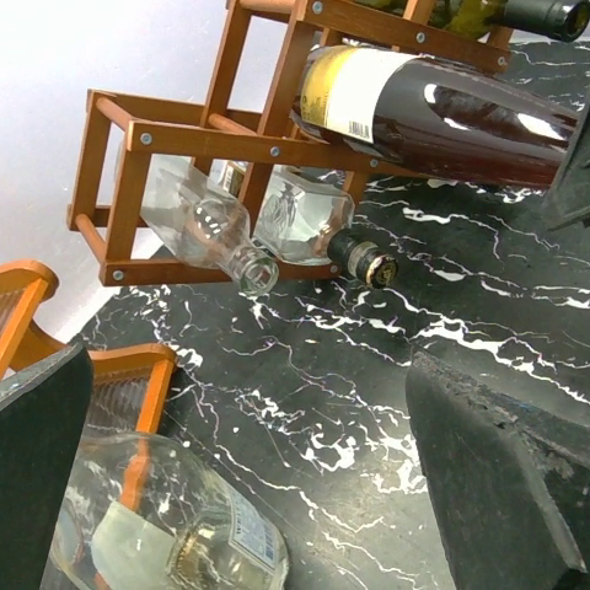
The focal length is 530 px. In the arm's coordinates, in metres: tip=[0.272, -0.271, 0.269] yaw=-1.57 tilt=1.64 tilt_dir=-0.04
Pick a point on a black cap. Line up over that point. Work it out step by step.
Black cap: pixel (359, 257)
Spot straight below the gripper: below the image
Error right in the image ≈ 0.015 m
Error up in the image ≈ 0.214 m
Image right, in the arm's axes = (cos(yaw), sin(yaw)) = (cos(-1.57), sin(-1.57)) = (0.001, -1.000)
Image up, in the arm's axes = (-sin(yaw), cos(yaw)) = (1.000, 0.001)
Move = error right · image right + error up · image up = 0.015 · (0.001, -1.000) + 0.214 · (1.000, 0.001) = (0.214, -0.015) m
New position = tip + move = (0.272, -0.271) + (0.214, -0.015) = (0.486, -0.286) m
Length of the move = √(0.214² + (-0.015)²) = 0.215 m
Lined up before moving (within 0.02 m)? 0.215 ≥ 0.02, so no
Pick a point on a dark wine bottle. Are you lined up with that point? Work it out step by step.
Dark wine bottle: pixel (420, 113)
Spot straight below the gripper: below the image
Error right in the image ≈ 0.083 m
Error up in the image ≈ 0.226 m
Image right, in the arm's axes = (cos(yaw), sin(yaw)) = (cos(-1.57), sin(-1.57)) = (0.001, -1.000)
Image up, in the arm's axes = (-sin(yaw), cos(yaw)) = (1.000, 0.001)
Move = error right · image right + error up · image up = 0.083 · (0.001, -1.000) + 0.226 · (1.000, 0.001) = (0.226, -0.083) m
New position = tip + move = (0.272, -0.271) + (0.226, -0.083) = (0.498, -0.354) m
Length of the move = √(0.226² + (-0.083)²) = 0.241 m
Lined up (within 0.02 m)? 0.241 ≥ 0.02, so no
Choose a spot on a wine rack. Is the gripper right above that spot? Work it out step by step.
Wine rack: pixel (207, 132)
Spot straight below the gripper: below the image
Error right in the image ≈ -0.056 m
Error up in the image ≈ 0.258 m
Image right, in the arm's axes = (cos(yaw), sin(yaw)) = (cos(-1.57), sin(-1.57)) = (0.001, -1.000)
Image up, in the arm's axes = (-sin(yaw), cos(yaw)) = (1.000, 0.001)
Move = error right · image right + error up · image up = -0.056 · (0.001, -1.000) + 0.258 · (1.000, 0.001) = (0.258, 0.056) m
New position = tip + move = (0.272, -0.271) + (0.258, 0.056) = (0.530, -0.215) m
Length of the move = √(0.258² + 0.056²) = 0.264 m
Lined up (within 0.02 m)? 0.264 ≥ 0.02, so no
